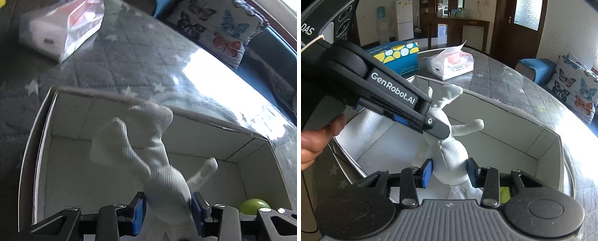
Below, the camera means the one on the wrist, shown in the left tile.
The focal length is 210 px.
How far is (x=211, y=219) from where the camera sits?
93mm

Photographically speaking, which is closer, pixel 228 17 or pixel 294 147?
pixel 294 147

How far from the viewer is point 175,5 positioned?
4.442 ft

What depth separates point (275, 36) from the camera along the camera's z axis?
1425 mm

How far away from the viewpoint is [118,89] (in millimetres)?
282

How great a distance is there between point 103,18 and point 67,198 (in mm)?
346

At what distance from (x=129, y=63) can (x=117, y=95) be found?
16.9cm

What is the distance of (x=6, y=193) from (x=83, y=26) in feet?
0.791

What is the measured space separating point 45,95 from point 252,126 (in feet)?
1.217

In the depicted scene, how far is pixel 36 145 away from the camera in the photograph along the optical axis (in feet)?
0.394

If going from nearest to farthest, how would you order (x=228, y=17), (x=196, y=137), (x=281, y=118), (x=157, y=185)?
(x=157, y=185) < (x=196, y=137) < (x=281, y=118) < (x=228, y=17)

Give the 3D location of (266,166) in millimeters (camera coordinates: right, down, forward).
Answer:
(165, 62, 255)

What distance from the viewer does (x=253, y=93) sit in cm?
48.5

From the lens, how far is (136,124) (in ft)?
0.509

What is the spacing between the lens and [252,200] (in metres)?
0.216

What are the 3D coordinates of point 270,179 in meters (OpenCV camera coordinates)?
(0.166, 0.078, 0.245)

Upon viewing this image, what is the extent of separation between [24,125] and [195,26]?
4.533 ft

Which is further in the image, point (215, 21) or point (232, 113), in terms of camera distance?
point (215, 21)

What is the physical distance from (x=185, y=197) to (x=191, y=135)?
10.7 cm

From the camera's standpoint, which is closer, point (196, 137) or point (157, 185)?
point (157, 185)

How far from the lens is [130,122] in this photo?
0.515 ft

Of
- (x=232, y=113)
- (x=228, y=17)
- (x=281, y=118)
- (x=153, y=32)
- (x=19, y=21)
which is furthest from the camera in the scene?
(x=228, y=17)

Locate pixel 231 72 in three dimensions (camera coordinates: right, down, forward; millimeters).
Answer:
(205, -127, 490)
